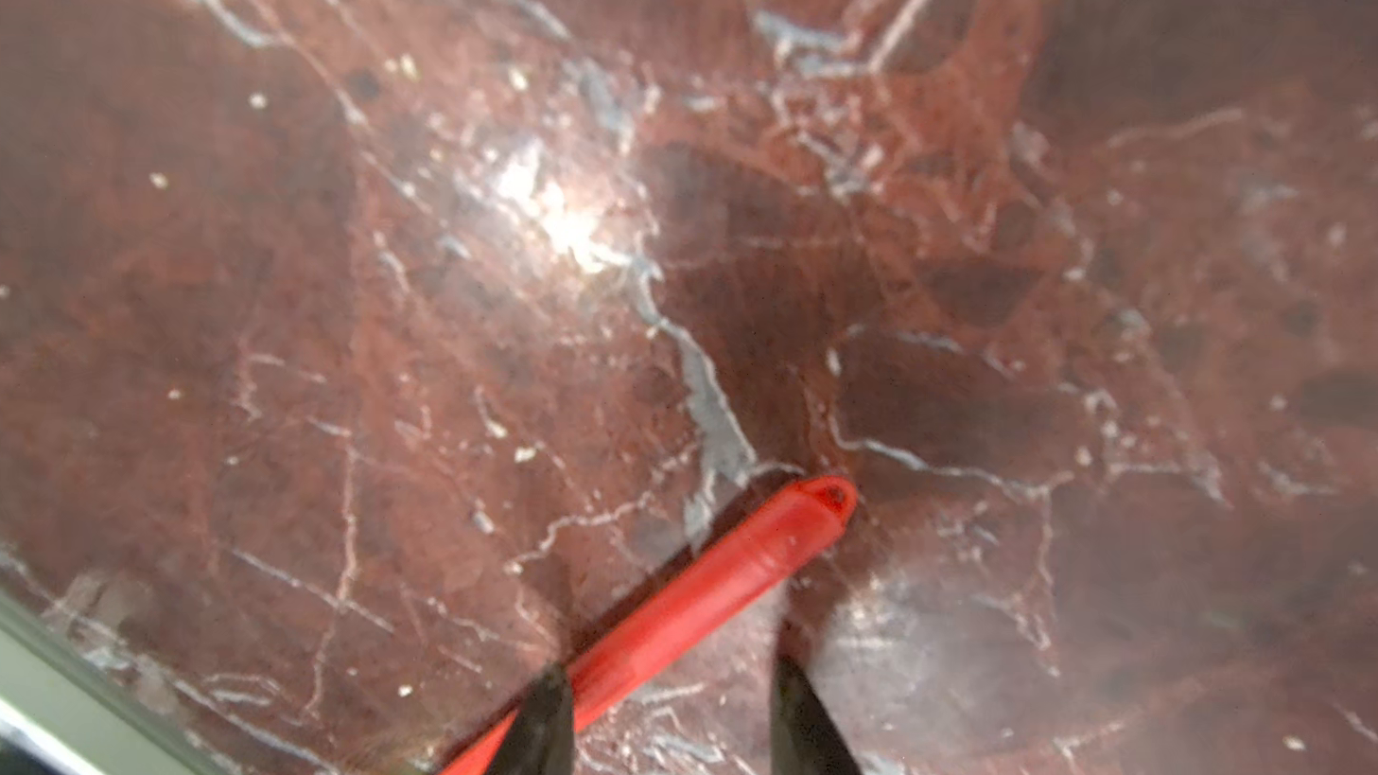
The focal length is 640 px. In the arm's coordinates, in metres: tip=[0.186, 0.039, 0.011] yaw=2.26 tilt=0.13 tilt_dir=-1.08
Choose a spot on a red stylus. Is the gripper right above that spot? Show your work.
Red stylus: pixel (790, 530)
Going straight down, the gripper lands at: (667, 673)
Offset right in the picture ≈ 0.015 m
Offset up in the picture ≈ 0.031 m
Picture right, in the arm's axes = (cos(yaw), sin(yaw)) = (cos(2.26), sin(2.26)) = (-0.636, 0.772)
Picture up, in the arm's axes = (-sin(yaw), cos(yaw)) = (-0.772, -0.636)
Move = offset right · picture right + offset up · picture up = 0.015 · (-0.636, 0.772) + 0.031 · (-0.772, -0.636) = (-0.033, -0.008) m
New position = tip + move = (0.186, 0.039) + (-0.033, -0.008) = (0.153, 0.031) m
Distance to move = √((-0.033)² + (-0.008)²) = 0.034 m
Lined up (within 0.02 m)? 0.034 ≥ 0.02, so no
